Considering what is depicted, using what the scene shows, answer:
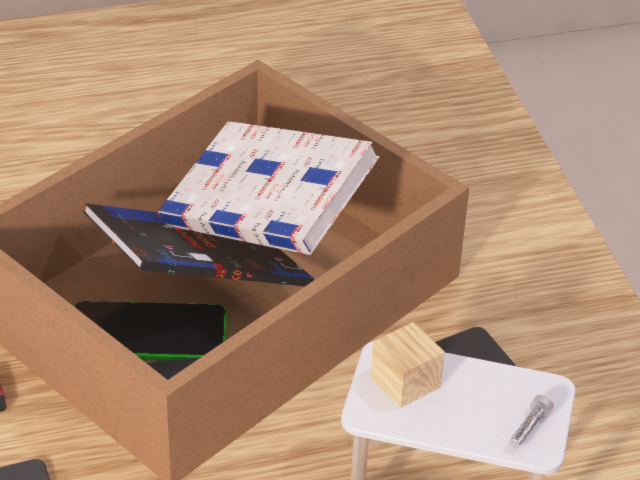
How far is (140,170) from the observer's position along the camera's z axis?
1665 mm

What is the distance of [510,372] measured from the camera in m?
1.401

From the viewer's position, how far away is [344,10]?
2.032 meters

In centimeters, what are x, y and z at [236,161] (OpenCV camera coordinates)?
(-8.3, -7.8, 160.0)

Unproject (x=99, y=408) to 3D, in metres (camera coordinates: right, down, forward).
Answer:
(-0.203, 0.155, 1.481)

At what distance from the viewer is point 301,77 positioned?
1923mm

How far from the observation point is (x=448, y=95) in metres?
1.904

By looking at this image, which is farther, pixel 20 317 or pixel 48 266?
pixel 48 266

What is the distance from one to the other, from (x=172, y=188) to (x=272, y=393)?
0.316 metres

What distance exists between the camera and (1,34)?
1.971 metres

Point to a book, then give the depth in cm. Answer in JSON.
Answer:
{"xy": [269, 186], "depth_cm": 155.2}

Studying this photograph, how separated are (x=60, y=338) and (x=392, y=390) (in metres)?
0.318

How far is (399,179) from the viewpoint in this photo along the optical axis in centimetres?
164.2

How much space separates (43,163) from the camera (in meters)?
1.788

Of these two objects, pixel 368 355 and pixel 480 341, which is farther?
pixel 480 341

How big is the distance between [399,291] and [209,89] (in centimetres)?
30.7

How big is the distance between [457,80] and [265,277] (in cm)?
47.7

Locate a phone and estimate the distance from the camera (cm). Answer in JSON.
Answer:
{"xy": [160, 327], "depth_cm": 158.6}

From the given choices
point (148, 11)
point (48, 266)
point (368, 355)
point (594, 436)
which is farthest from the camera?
point (148, 11)
